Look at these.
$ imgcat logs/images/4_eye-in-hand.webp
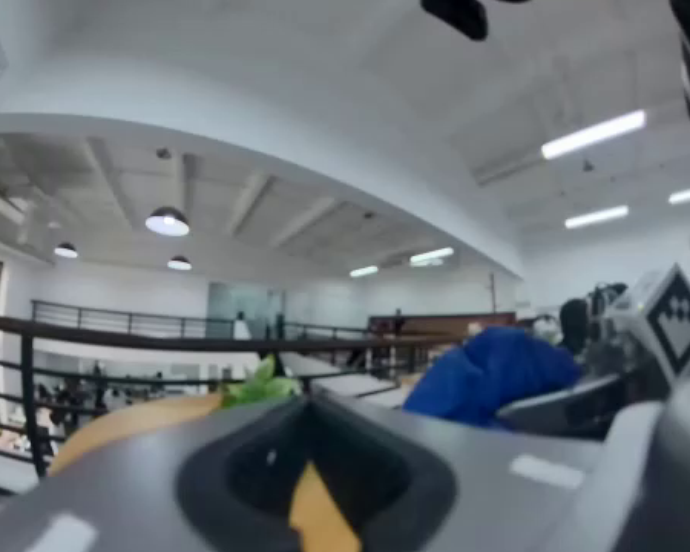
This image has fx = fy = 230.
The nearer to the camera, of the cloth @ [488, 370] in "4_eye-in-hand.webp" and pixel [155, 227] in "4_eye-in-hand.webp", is the cloth @ [488, 370] in "4_eye-in-hand.webp".
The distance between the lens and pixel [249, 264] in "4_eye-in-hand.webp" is 6.65 m.
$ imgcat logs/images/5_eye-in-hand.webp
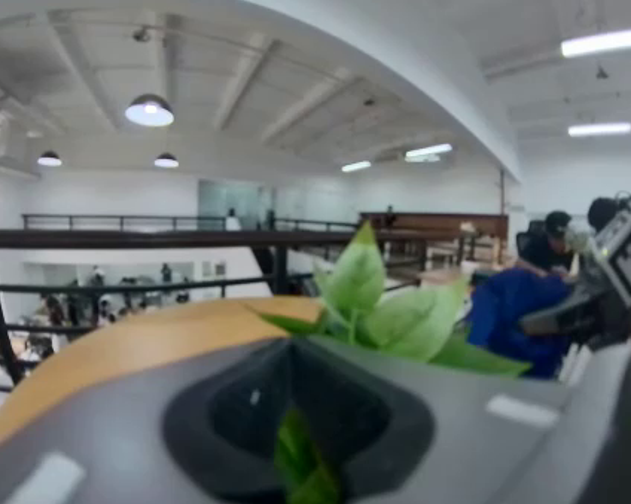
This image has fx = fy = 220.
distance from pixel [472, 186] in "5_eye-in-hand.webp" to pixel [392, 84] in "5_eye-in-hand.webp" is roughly 5.14 m
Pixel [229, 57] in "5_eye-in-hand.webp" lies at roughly 2.62 m from the camera.
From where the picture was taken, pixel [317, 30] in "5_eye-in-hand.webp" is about 0.91 m away.
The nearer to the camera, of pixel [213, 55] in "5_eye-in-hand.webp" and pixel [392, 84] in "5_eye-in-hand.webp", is pixel [392, 84] in "5_eye-in-hand.webp".
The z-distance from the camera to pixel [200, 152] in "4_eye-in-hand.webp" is 1.21 m.
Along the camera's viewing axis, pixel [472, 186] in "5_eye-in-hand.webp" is 5.18 m out.
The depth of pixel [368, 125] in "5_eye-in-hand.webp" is 4.95 m.
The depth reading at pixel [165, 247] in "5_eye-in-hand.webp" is 0.77 m.
